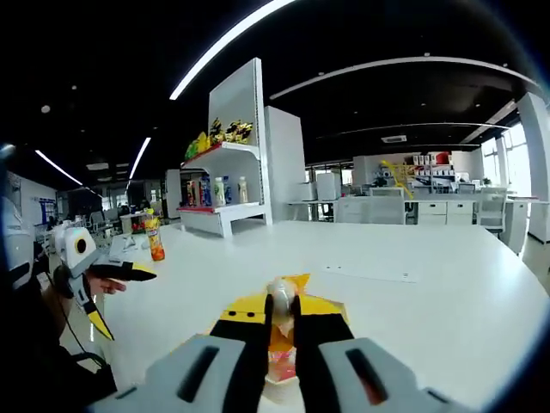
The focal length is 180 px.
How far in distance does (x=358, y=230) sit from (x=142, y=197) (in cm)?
745.4

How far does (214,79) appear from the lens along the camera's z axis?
220.4 cm

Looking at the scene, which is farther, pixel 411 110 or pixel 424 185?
pixel 424 185

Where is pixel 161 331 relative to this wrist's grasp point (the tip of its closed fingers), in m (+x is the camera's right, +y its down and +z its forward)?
(-0.248, 0.189, 0.103)

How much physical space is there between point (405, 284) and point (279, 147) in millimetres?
3068

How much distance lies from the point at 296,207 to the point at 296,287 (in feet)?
10.269

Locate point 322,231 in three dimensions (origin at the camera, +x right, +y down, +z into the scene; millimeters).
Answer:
(210, 131, 931)

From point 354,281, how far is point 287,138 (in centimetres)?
325.3

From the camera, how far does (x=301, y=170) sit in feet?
11.742

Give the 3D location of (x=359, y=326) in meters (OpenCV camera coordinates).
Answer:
(0.135, 0.210, 0.246)

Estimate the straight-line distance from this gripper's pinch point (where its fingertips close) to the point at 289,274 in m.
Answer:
0.395

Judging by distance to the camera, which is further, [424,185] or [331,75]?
[424,185]

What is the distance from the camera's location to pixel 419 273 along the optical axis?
1.175 feet

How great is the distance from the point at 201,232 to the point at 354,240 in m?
0.954

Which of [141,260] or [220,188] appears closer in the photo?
[141,260]

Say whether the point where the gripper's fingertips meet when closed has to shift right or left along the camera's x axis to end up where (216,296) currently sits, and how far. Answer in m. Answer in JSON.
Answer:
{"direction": "left", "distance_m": 0.176}

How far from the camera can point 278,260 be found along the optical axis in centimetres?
60.9

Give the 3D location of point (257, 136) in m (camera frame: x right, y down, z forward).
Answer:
(-0.171, -0.478, 1.156)

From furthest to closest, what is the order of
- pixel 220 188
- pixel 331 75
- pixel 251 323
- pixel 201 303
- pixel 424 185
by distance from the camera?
pixel 424 185, pixel 331 75, pixel 220 188, pixel 201 303, pixel 251 323

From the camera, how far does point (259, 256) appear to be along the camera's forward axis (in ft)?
2.161

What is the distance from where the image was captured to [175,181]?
6.490 meters

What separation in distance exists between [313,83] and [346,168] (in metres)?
4.655

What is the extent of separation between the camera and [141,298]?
0.331 m

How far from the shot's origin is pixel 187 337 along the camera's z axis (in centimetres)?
23.2

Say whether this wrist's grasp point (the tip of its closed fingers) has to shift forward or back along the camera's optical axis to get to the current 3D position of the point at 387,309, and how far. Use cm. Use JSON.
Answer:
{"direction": "forward", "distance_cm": 14.3}

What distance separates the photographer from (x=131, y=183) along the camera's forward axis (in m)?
5.156

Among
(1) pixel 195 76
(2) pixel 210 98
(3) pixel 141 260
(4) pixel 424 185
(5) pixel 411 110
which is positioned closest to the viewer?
(3) pixel 141 260
